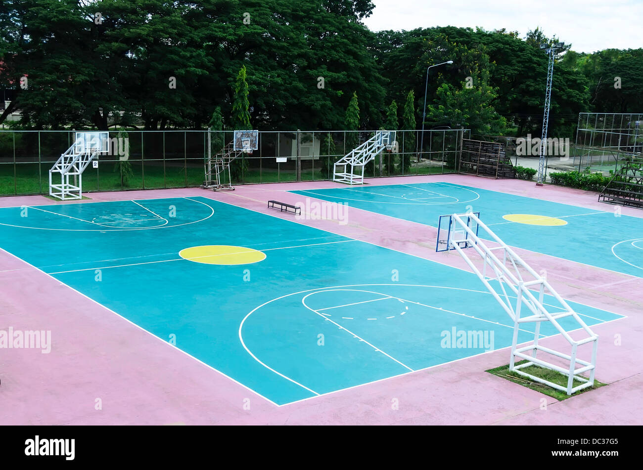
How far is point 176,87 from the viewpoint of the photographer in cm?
4781

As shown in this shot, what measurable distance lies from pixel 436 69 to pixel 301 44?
18857 millimetres

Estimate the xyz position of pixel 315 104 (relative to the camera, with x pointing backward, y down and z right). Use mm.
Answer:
(-51375, -10321, -487)

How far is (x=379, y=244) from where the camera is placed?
1009 inches

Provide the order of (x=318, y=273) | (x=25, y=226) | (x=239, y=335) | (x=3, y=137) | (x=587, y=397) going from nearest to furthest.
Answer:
(x=587, y=397)
(x=239, y=335)
(x=318, y=273)
(x=25, y=226)
(x=3, y=137)

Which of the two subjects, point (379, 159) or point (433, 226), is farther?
point (379, 159)

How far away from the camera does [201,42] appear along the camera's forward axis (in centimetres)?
4831

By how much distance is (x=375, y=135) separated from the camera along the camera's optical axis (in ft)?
141

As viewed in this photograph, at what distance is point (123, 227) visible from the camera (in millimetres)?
26859

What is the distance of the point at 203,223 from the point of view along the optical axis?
1126 inches

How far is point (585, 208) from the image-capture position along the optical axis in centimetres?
3634

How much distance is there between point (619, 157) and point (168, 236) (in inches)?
1561

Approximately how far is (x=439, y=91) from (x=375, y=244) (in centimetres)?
3677

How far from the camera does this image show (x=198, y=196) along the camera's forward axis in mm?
36156

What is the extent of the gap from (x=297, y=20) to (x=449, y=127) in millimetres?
15822

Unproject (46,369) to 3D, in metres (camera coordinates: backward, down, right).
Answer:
(-12.80, 2.64, -5.40)

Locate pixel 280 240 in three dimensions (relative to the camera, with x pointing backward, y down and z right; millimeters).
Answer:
(-25688, 214, -1626)

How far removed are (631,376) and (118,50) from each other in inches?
1622

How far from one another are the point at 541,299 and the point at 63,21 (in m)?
39.4

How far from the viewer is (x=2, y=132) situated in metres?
37.1

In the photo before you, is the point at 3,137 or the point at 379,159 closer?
the point at 3,137
